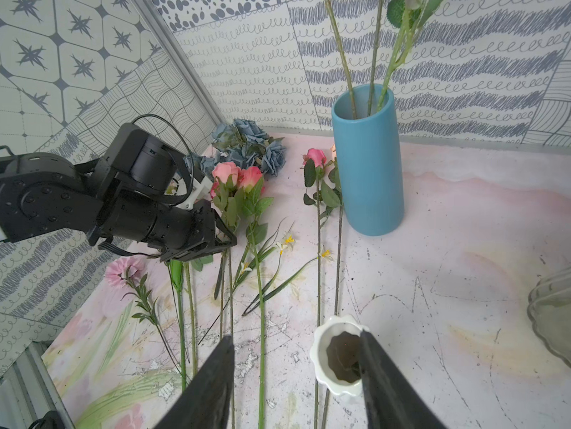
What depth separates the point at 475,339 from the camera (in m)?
0.29

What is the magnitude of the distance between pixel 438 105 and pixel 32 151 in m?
0.82

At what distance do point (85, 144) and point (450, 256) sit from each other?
77.9 centimetres

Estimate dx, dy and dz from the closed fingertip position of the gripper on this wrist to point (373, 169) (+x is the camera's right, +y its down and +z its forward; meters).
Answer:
(0.107, -0.101, 0.202)

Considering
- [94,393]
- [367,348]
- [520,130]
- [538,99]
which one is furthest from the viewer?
[94,393]

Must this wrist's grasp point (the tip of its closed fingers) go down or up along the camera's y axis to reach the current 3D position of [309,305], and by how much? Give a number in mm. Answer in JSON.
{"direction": "down", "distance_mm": 89}

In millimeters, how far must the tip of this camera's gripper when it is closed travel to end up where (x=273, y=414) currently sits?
312

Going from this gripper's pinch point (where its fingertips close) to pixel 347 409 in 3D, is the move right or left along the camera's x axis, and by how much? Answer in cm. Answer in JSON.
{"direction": "right", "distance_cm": 7.5}

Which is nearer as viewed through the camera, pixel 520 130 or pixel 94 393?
pixel 520 130

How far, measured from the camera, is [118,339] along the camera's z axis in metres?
0.49

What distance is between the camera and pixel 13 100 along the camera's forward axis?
47.3 cm

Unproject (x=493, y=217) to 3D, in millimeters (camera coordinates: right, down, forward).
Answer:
(321, 4, 358)

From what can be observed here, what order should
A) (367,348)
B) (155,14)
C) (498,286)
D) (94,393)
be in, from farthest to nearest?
(155,14) > (94,393) > (498,286) > (367,348)

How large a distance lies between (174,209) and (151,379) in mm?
291

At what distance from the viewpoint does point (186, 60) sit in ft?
2.29

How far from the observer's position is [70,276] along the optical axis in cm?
60.8

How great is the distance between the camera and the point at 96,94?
573 mm

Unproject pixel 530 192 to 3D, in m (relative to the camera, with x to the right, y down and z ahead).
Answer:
(0.381, -0.032, 0.358)

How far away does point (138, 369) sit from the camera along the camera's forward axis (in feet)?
1.45

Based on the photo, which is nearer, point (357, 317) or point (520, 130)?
point (357, 317)

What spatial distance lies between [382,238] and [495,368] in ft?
0.66

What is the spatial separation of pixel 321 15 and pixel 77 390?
2.594 ft

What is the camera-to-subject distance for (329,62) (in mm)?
490

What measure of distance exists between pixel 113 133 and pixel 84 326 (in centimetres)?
42.5

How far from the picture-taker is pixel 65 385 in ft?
1.58

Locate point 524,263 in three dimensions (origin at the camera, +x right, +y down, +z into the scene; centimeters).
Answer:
(32.4, 6.1, 31.4)

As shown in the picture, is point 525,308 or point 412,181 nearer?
point 525,308
